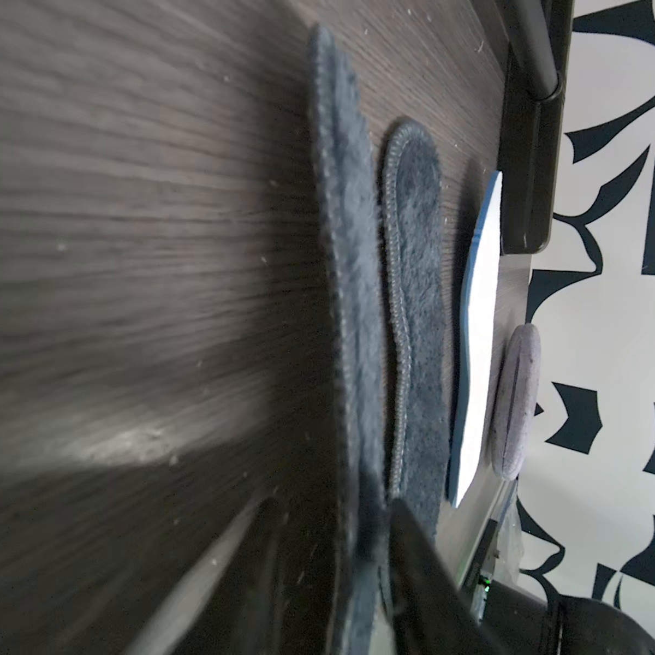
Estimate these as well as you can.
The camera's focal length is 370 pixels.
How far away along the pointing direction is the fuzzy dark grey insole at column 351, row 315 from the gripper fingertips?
roughly 25 millimeters
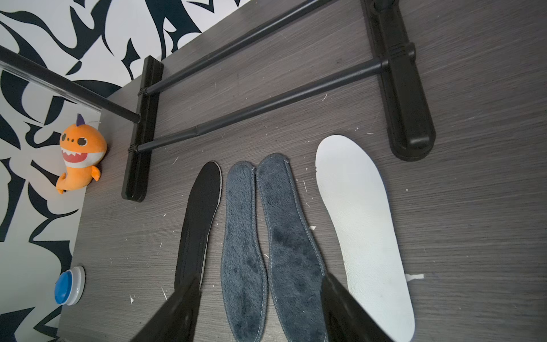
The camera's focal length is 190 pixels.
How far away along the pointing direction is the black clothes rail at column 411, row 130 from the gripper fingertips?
roughly 139 millimeters
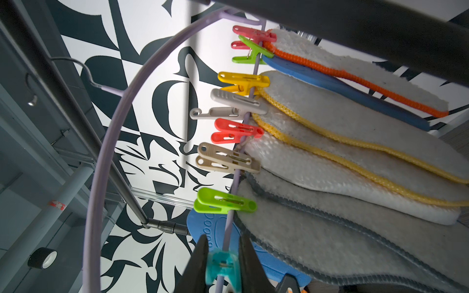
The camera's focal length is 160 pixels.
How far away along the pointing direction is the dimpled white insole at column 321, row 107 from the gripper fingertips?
roughly 108 millimeters
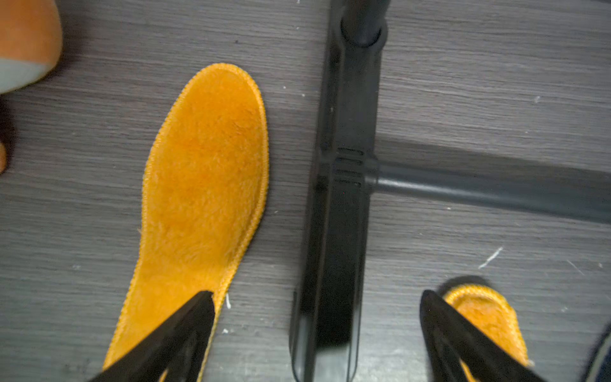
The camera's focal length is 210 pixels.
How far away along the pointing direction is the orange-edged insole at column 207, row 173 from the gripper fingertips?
roughly 68 millimeters
